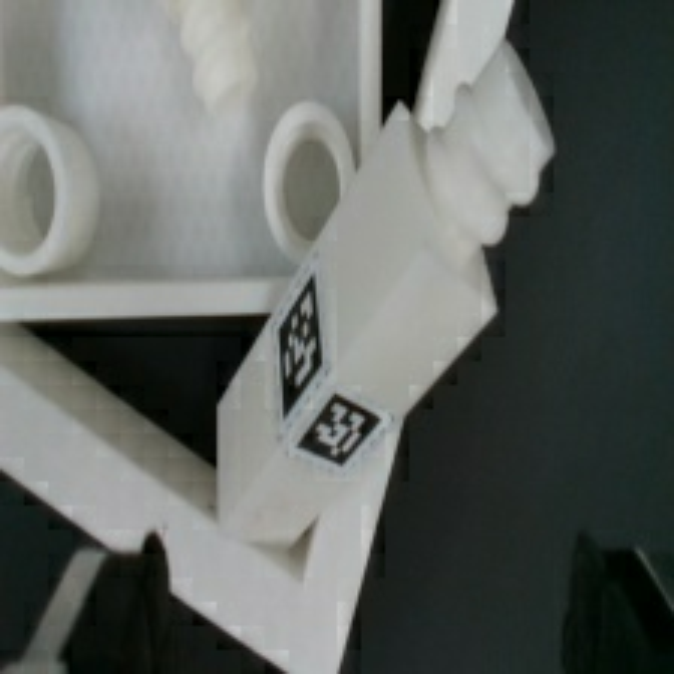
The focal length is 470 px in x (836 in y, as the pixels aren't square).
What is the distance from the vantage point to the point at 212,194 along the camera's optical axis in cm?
19.3

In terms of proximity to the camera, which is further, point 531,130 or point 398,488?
point 398,488

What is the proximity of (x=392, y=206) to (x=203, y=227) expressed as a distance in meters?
0.095

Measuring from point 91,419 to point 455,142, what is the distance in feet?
0.458

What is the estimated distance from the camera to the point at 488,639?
0.209 meters

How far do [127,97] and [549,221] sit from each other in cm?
17.4

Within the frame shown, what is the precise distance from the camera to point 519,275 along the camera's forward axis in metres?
0.201

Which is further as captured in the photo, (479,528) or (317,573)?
(479,528)

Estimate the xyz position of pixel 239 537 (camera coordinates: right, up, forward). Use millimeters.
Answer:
(-37, -42, 173)

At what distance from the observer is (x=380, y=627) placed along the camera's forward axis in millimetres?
207

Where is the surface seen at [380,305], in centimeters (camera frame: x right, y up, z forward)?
(1.0, 0.4, 12.7)

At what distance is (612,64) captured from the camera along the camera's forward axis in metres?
0.197

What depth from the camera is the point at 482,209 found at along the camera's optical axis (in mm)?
120

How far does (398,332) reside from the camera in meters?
0.131

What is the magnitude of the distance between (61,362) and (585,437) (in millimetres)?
216

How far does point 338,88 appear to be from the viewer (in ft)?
0.629

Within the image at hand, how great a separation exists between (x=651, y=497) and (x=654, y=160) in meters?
0.082

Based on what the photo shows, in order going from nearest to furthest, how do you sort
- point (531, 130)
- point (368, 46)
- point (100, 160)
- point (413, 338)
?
point (531, 130)
point (413, 338)
point (368, 46)
point (100, 160)

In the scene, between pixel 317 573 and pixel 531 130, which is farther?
pixel 317 573

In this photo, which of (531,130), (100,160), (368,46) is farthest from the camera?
(100,160)

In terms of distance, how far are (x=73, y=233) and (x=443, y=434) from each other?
151 mm

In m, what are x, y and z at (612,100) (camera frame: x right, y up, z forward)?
(0.112, 0.054, 0.198)

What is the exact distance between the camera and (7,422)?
17.0 cm
